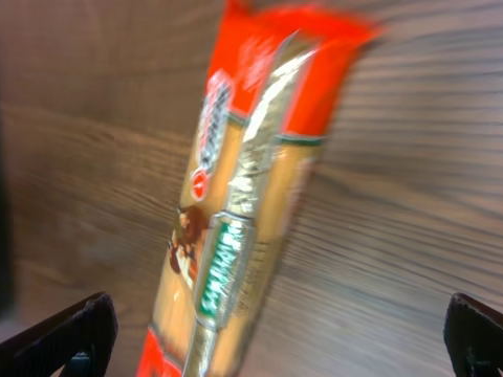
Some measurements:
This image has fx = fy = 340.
Which way, and how far, should the hand shift sideways to be centered on the red-ended packet?
Right 4 millimeters
Looking down the gripper's axis, how far ahead of the tips is the red-ended packet?
A. 456 millimeters B. 53 millimeters C. 109 millimeters D. 223 millimeters
C.
Work out whether, in its camera frame, the gripper shifts up or down to point straight at the red-ended packet.
A. up B. down
A.
